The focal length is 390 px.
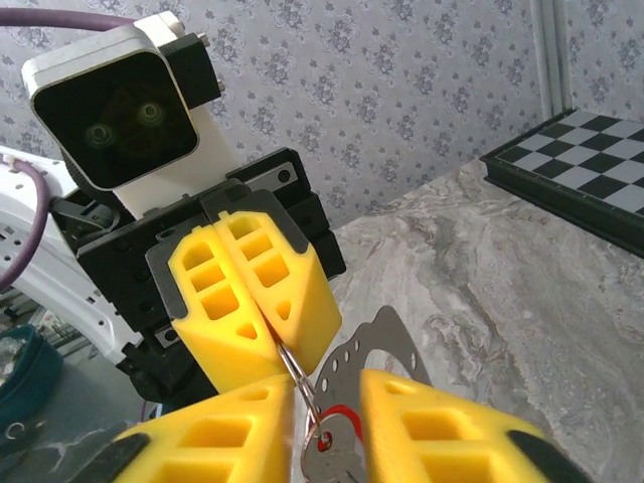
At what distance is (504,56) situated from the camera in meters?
0.719

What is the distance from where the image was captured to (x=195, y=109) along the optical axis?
15.3 centimetres

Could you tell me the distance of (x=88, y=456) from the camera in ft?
1.789

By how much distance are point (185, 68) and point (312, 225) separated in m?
0.087

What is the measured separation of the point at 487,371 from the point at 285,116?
1.665ft

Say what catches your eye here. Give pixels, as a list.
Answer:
- flat grey metal tag (387, 343)
- keyring (299, 375)

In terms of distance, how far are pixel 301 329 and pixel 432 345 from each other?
1.246 ft

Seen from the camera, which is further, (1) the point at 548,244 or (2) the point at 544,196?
(2) the point at 544,196

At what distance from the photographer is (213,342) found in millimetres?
114

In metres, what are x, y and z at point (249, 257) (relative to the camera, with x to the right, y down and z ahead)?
(-0.026, 0.005, 0.136)

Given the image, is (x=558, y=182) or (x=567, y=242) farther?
(x=558, y=182)

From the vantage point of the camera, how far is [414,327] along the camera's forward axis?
0.489 m

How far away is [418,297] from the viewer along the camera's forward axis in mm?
525

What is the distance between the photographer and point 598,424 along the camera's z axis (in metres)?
0.328

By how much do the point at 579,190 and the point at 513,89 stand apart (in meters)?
0.347

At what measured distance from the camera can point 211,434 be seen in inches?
2.86

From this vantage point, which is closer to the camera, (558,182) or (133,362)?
(133,362)

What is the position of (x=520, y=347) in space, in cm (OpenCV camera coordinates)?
(20.7, 11.1, 40.9)
